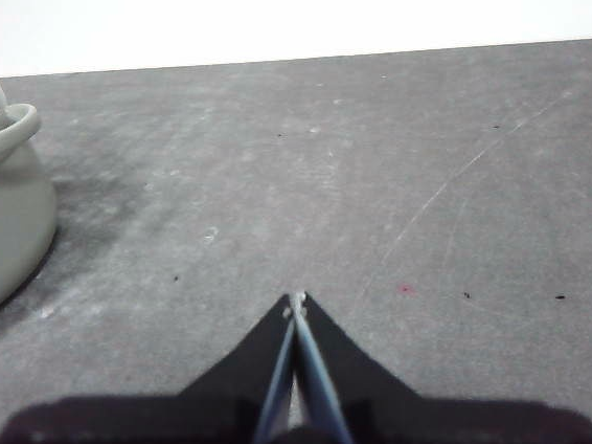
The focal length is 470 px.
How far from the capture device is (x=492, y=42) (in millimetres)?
694

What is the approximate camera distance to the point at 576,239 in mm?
320

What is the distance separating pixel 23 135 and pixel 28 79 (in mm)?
664

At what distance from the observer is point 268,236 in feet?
1.195

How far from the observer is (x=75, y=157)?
1.729ft

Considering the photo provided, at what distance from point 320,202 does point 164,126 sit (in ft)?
0.906

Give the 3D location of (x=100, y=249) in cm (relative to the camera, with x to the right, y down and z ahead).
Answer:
(-15.4, 2.2, 37.4)

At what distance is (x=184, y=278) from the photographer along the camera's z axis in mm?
335

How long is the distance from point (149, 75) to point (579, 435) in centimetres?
79.9

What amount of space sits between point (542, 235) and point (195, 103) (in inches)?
18.15

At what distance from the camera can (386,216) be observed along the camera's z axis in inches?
14.49

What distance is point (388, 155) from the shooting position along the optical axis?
450mm

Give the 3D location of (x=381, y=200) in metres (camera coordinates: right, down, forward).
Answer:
(0.070, -0.018, 0.387)

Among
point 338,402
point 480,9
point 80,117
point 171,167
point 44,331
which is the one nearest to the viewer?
point 338,402

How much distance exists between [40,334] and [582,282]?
33.9 cm

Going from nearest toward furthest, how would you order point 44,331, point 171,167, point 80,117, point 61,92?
point 44,331 → point 171,167 → point 80,117 → point 61,92

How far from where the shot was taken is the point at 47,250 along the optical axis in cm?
35.7

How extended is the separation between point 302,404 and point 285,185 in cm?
31.4

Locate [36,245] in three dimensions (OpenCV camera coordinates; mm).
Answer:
(-182, 16, 332)

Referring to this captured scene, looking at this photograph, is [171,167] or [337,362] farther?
[171,167]

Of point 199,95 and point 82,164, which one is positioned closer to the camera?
point 82,164

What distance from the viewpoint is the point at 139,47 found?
2.599 ft

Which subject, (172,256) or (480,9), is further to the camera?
(480,9)
